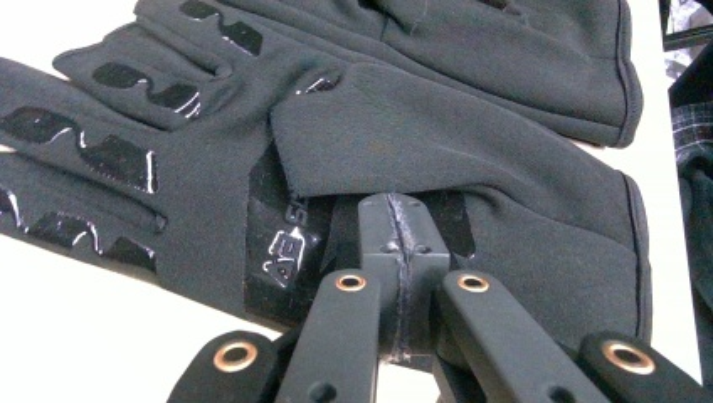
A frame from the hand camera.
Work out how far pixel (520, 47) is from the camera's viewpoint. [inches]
6 inches
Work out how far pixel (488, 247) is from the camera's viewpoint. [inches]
4 inches
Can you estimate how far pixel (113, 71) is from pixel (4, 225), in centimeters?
5 centimeters
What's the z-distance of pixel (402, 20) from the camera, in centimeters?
16 centimeters
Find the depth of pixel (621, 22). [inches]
7 inches
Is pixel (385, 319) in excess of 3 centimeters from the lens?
yes
